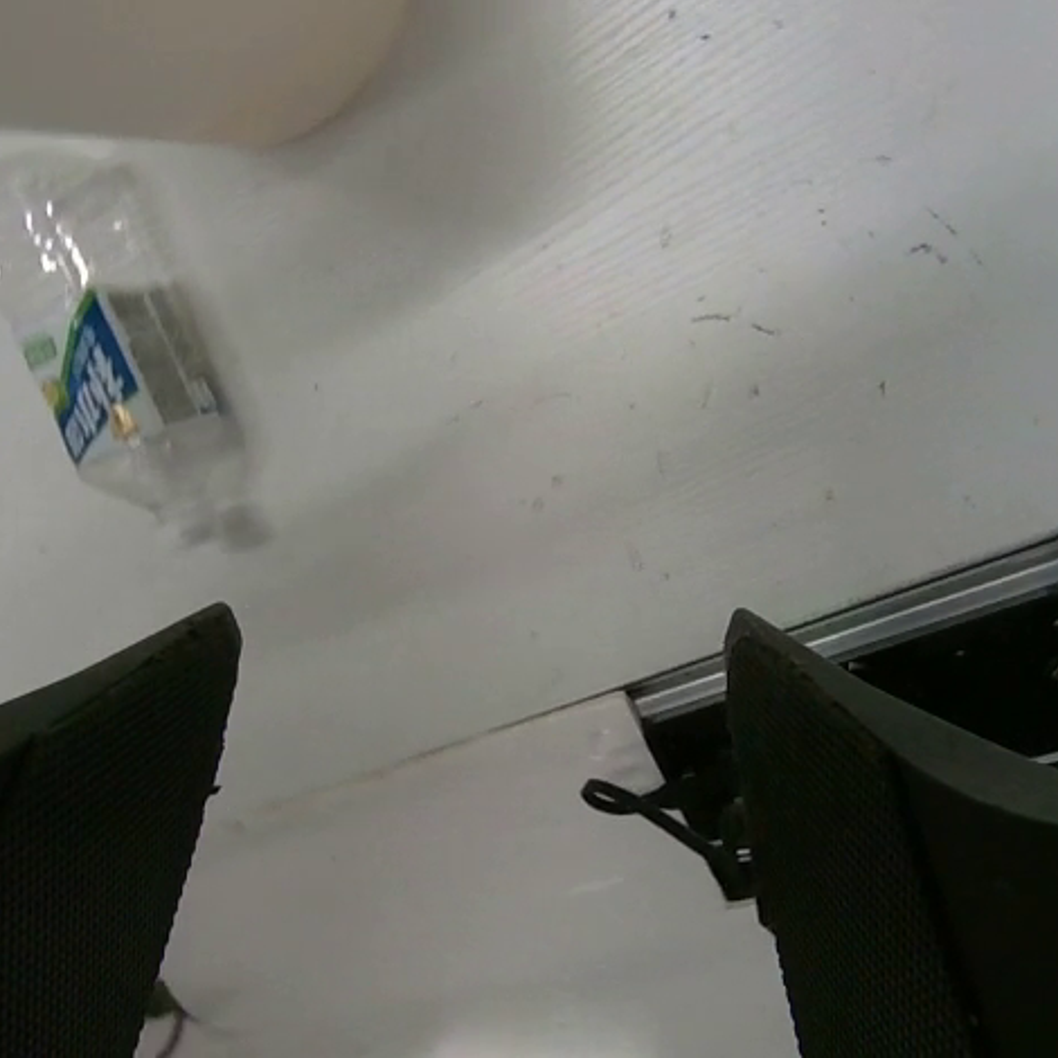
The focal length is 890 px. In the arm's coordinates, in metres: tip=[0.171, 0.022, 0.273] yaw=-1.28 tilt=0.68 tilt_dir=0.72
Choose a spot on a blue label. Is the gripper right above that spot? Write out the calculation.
Blue label: pixel (97, 377)
Going straight down, the gripper lands at: (693, 411)
Offset right in the image ≈ -0.267 m
Offset up in the image ≈ 0.010 m
Image right, in the arm's axes = (cos(yaw), sin(yaw)) = (cos(-1.28), sin(-1.28)) = (0.287, -0.958)
Image up, in the arm's axes = (-sin(yaw), cos(yaw)) = (0.958, 0.287)
Move = offset right × image right + offset up × image up = -0.267 × (0.287, -0.958) + 0.010 × (0.958, 0.287) = (-0.067, 0.259) m
New position = tip + move = (0.171, 0.022) + (-0.067, 0.259) = (0.104, 0.281) m
Length of the move = √((-0.067)² + 0.259²) = 0.268 m
Lined up (within 0.02 m)? 0.268 ≥ 0.02, so no
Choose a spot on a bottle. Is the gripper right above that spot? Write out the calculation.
Bottle: pixel (57, 226)
Going straight down, the gripper lands at: (693, 411)
Offset right in the image ≈ -0.331 m
Offset up in the image ≈ 0.080 m
Image right, in the arm's axes = (cos(yaw), sin(yaw)) = (cos(-1.28), sin(-1.28)) = (0.287, -0.958)
Image up, in the arm's axes = (-sin(yaw), cos(yaw)) = (0.958, 0.287)
Move = offset right × image right + offset up × image up = -0.331 × (0.287, -0.958) + 0.080 × (0.958, 0.287) = (-0.018, 0.340) m
New position = tip + move = (0.171, 0.022) + (-0.018, 0.340) = (0.153, 0.362) m
Length of the move = √((-0.018)² + 0.340²) = 0.340 m
Lined up (within 0.02 m)? 0.340 ≥ 0.02, so no
